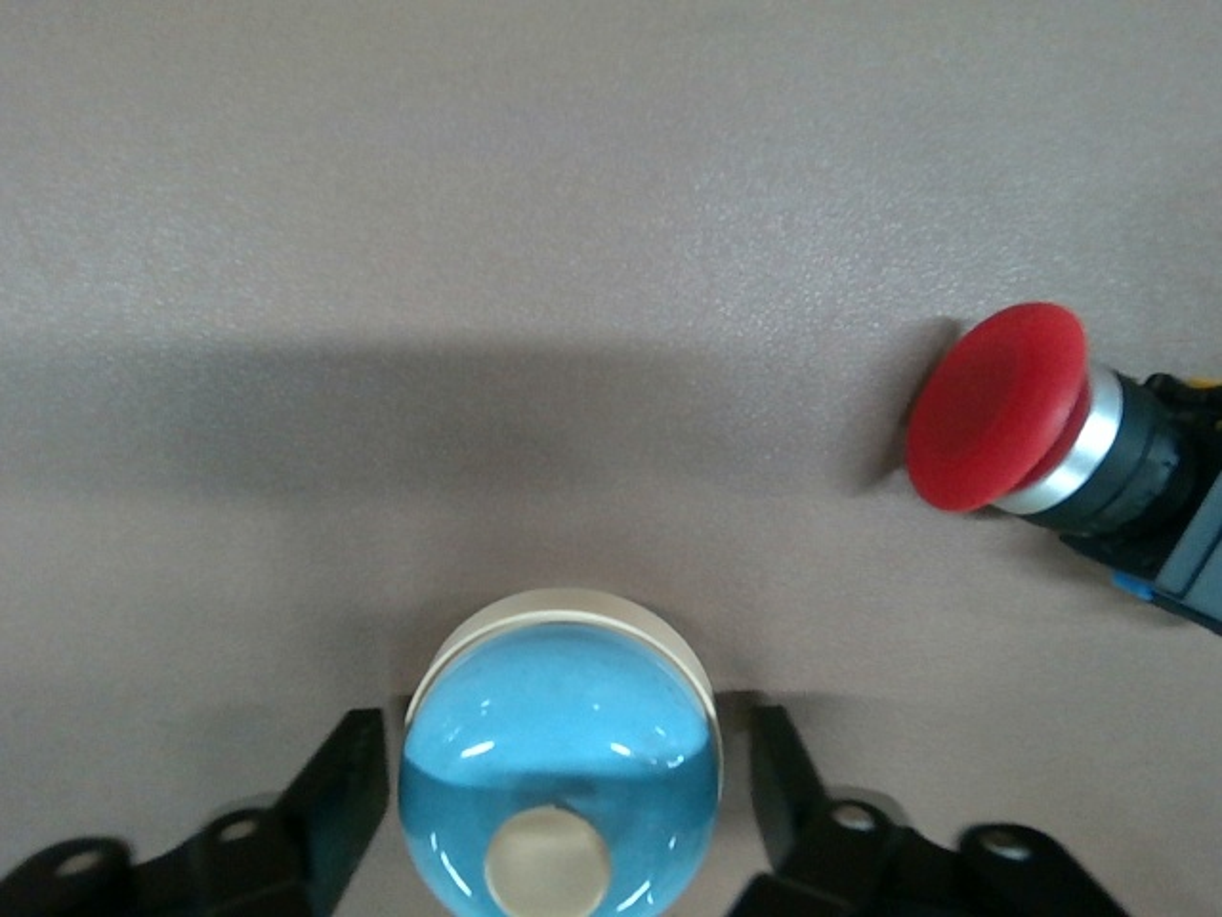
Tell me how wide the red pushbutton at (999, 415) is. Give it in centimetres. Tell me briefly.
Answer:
The red pushbutton at (999, 415) is approximately 3.6 cm in width.
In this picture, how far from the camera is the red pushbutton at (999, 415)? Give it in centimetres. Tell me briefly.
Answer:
The camera sees the red pushbutton at (999, 415) at a depth of 11.8 cm.
